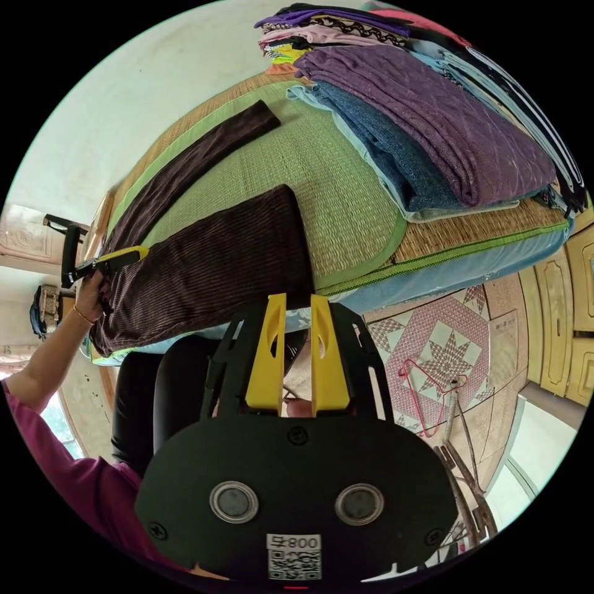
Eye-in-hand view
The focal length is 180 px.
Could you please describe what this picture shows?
A person wearing a magenta sleeve uses black and yellow grippers near a dark brown corduroy garment laid on a green woven mat, with piles of folded clothes beside it and a patterned tile floor below.
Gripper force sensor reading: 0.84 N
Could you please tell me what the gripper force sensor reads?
The gripper force sensor reads 0.84 N.
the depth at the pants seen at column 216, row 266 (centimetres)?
Roughly 39.4 cm.
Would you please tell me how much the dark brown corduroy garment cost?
I'm sorry, but I can't tell its price from the photo.
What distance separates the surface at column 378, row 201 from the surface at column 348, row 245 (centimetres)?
About 11.9 cm apart.
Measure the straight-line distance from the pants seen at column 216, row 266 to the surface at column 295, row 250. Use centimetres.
Somewhere around 20.1 cm.
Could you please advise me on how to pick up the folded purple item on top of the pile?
Support it from underneath and lift it slowly so that it stays neatly folded.
